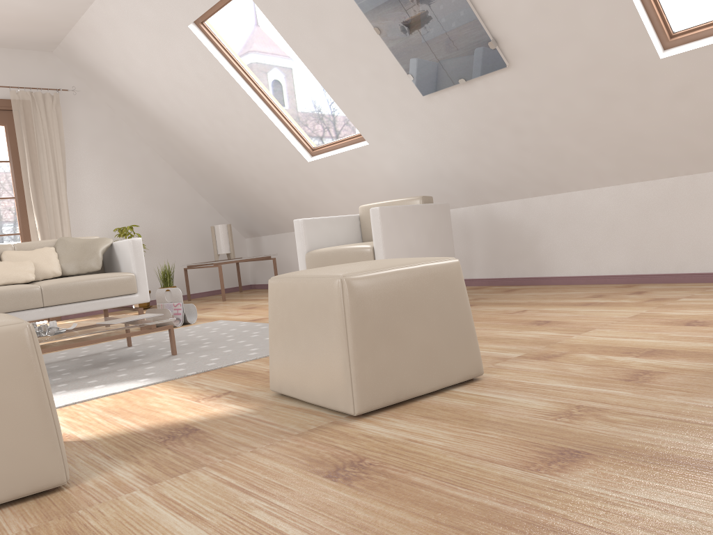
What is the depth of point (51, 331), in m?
2.806
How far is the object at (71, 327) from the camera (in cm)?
299.1
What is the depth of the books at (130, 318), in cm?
316.8
